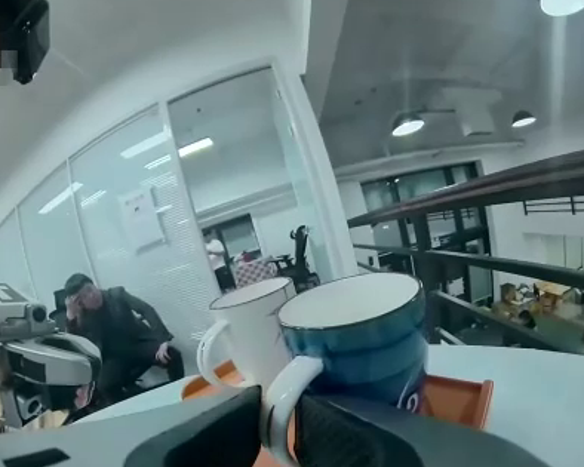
Q: Point to the white cup, then give the depth in cm.
A: (243,323), 14.9cm
